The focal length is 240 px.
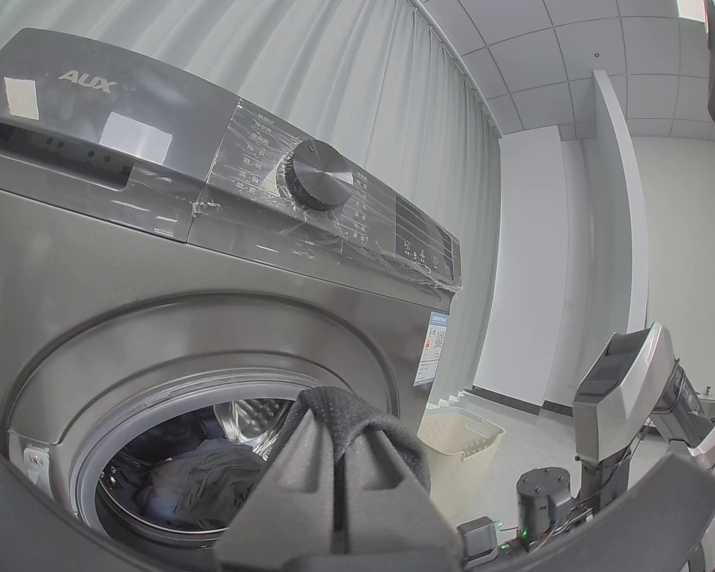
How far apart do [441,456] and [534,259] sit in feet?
7.264

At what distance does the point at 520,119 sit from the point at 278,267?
10.793 feet

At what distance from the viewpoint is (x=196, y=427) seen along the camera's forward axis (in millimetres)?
381

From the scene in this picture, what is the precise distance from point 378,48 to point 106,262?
1550 mm

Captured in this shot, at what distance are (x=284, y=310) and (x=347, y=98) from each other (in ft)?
3.458

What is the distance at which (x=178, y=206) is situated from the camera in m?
0.120

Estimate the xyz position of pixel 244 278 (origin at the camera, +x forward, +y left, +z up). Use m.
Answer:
(0.158, 0.079, 0.005)

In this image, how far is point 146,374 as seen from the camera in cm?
12.5

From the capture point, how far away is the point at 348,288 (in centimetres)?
22.4

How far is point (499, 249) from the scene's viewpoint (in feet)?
7.551

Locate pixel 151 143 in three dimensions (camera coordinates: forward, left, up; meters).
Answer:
(0.098, 0.120, 0.084)

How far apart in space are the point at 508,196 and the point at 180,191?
9.636 feet

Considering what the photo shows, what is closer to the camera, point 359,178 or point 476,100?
point 359,178

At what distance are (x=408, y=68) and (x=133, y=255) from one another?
67.00 inches

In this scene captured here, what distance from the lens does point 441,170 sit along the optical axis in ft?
4.651

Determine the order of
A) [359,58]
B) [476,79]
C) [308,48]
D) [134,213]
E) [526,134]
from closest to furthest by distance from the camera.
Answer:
[134,213], [308,48], [359,58], [476,79], [526,134]

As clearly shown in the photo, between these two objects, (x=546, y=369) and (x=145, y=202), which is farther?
(x=546, y=369)

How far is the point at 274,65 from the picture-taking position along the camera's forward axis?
2.034ft

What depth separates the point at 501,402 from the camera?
6.708 feet

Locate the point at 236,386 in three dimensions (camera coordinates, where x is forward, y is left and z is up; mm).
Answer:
(166, 91, -79)

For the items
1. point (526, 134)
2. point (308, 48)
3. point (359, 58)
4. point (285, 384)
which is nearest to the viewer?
point (285, 384)

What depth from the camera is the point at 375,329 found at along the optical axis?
0.261 m

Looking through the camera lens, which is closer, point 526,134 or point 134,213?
point 134,213
